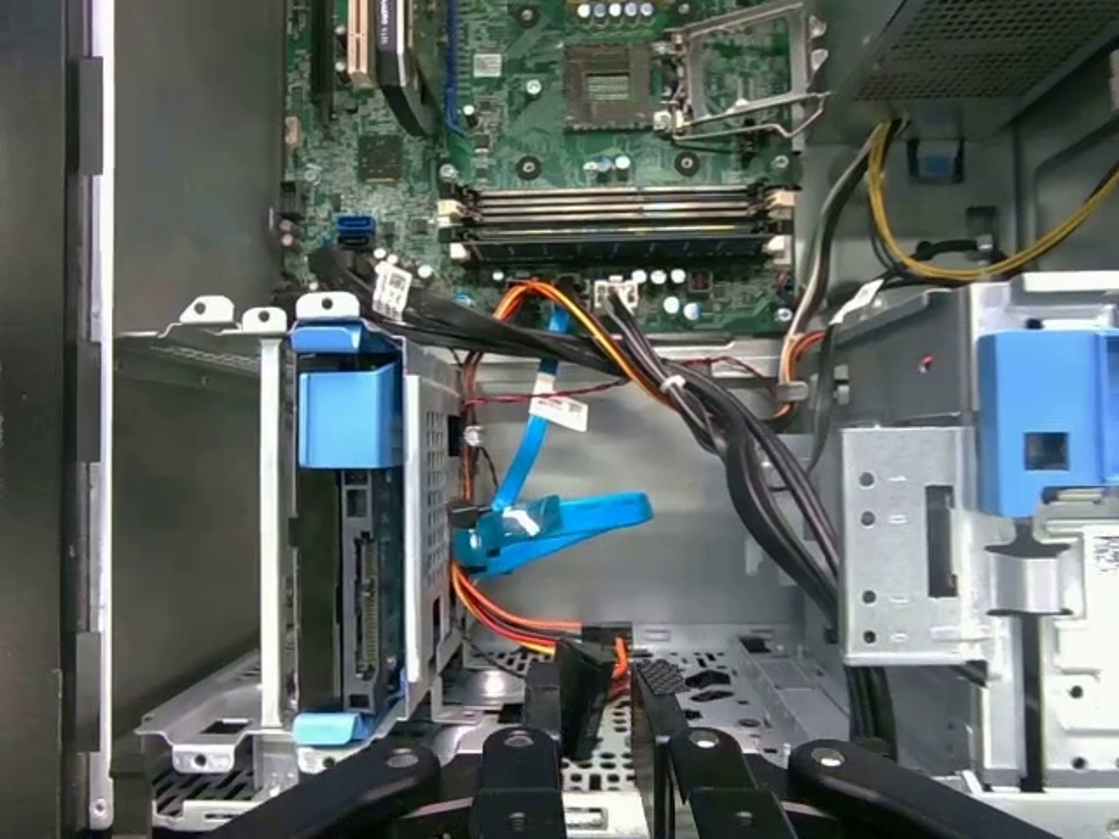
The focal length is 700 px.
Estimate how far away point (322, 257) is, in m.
0.284
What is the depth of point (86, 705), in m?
0.178
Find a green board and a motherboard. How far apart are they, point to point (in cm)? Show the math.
Green board: pixel (521, 53), depth ≈ 33.2 cm
Motherboard: pixel (502, 149), depth ≈ 33.1 cm
Offset across the image ≈ 4.8 cm
Depth offset = 33.2 - 33.1 = 0.1 cm
Total distance = sqrt(offset across the image^2 + depth offset^2) = sqrt(4.8^2 + 0.1^2) = 4.8 cm
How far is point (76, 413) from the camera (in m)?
0.179
